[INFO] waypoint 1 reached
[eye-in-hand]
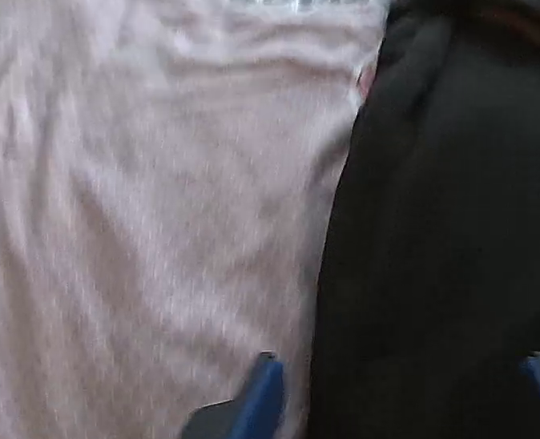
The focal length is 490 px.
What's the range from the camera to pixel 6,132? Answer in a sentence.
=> From the viewpoint of this photo, pixel 6,132 is 17.6 cm away.
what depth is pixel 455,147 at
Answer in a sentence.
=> In this image, the depth of pixel 455,147 is roughly 15.7 cm.
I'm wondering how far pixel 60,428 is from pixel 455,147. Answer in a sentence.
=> The distance of pixel 455,147 from pixel 60,428 is about 14.9 cm.
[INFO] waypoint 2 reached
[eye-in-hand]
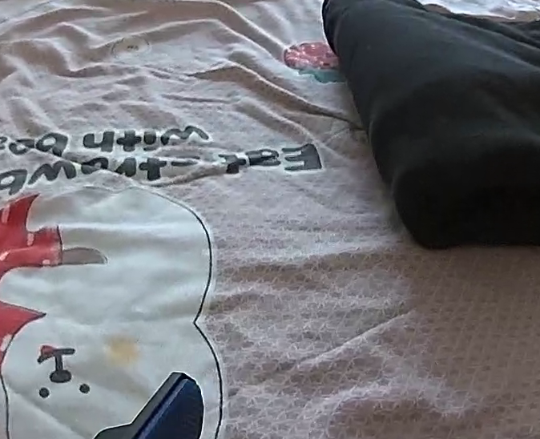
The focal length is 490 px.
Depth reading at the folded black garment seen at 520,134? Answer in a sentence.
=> The camera's distance to the folded black garment seen at 520,134 comes out to 16.8 cm.
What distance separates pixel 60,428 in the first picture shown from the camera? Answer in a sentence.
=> Pixel 60,428 in the first picture shown appears at a camera distance of 11.6 cm.
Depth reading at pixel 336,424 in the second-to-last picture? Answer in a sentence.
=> Measured from the camera, pixel 336,424 in the second-to-last picture is 11.1 cm away.
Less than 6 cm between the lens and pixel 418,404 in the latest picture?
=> no
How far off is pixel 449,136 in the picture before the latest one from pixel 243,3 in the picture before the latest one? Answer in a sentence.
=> The estimated distance from pixel 449,136 in the picture before the latest one to pixel 243,3 in the picture before the latest one is 13.4 cm.
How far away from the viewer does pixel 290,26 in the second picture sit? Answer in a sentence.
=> From the look of it, pixel 290,26 in the second picture is 39.3 cm from the camera.
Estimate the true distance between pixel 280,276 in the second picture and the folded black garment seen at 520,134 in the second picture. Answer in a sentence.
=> In the real scene, pixel 280,276 in the second picture and the folded black garment seen at 520,134 in the second picture are separated by 10.6 cm, point to point.
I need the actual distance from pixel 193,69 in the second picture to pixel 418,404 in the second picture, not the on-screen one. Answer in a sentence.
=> The vector from pixel 193,69 in the second picture to pixel 418,404 in the second picture has a length of 26.9 cm.
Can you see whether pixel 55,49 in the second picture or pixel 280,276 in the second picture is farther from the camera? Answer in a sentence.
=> Of the pair pixel 55,49 in the second picture and pixel 280,276 in the second picture, the one farther out is pixel 55,49 in the second picture.
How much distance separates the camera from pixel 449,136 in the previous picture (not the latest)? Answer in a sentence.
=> From where the picture was taken, pixel 449,136 in the previous picture (not the latest) is about 15.8 cm away.
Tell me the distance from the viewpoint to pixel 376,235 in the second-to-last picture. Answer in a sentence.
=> Pixel 376,235 in the second-to-last picture is at a depth of 13.8 cm.
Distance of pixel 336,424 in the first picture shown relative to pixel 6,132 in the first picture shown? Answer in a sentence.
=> The distance of pixel 6,132 in the first picture shown from pixel 336,424 in the first picture shown is about 16.2 cm.
